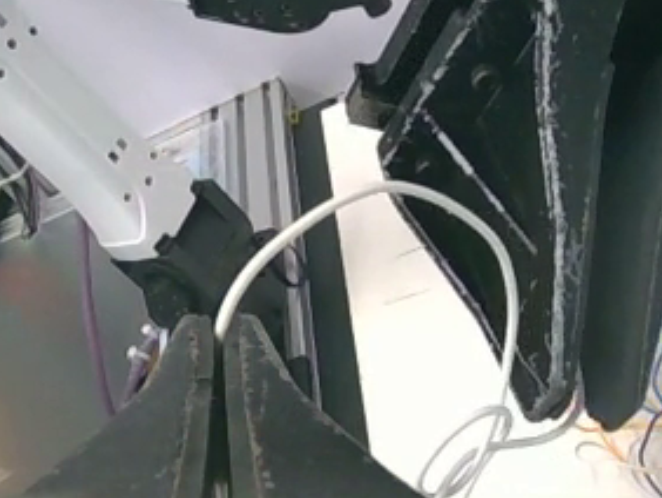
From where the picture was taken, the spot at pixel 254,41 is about 34.7 inches away.
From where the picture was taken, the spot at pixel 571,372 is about 8.2 inches away.
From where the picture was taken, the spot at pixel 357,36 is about 35.1 inches away.
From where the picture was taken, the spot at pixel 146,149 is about 22.3 inches away.
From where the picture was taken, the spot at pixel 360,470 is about 3.4 inches away.
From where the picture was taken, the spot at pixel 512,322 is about 8.7 inches away.
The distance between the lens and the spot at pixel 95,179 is 21.1 inches.
